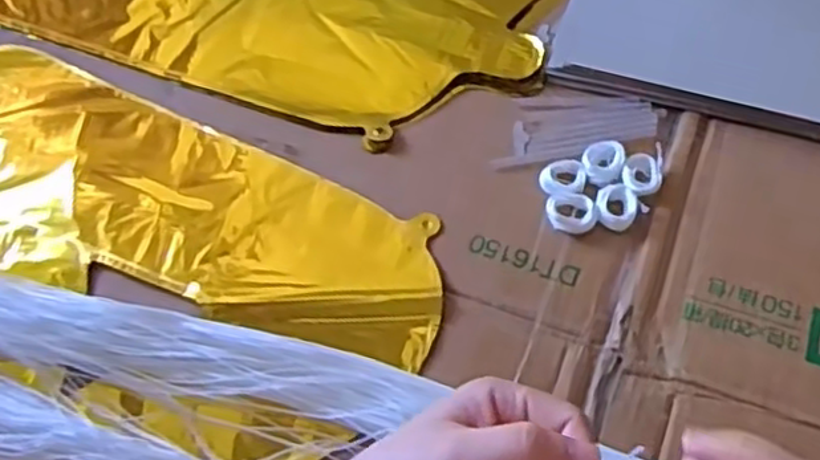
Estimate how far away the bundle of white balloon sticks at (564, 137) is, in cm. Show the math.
Endpoints: (494, 159), (657, 134)
Real size ≈ 10.2 cm
Size in pixels = sqrt((657 - 494)^2 + (159 - 134)^2) = 165 px
Focal length ≈ 830 px
Depth = focal length * real size / size in pixels = 830 * 10.2 / 165 = 51.3 cm
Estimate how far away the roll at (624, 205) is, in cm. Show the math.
Endpoints: (599, 190), (632, 224)
Real size ≈ 2.7 cm
Size in pixels = sqrt((632 - 599)^2 + (224 - 190)^2) = 47 px
Depth = focal length * real size / size in pixels = 830 * 2.7 / 47 = 47.7 cm
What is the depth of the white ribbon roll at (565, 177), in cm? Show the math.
Endpoints: (538, 177), (586, 177)
Real size ≈ 2.8 cm
Size in pixels = 586 - 538 = 48 px
Depth = focal length * real size / size in pixels = 830 * 2.8 / 48 = 48.4 cm
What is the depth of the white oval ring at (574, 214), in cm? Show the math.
Endpoints: (545, 214), (596, 214)
Real size ≈ 2.9 cm
Size in pixels = 596 - 545 = 51 px
Depth = focal length * real size / size in pixels = 830 * 2.9 / 51 = 47.2 cm
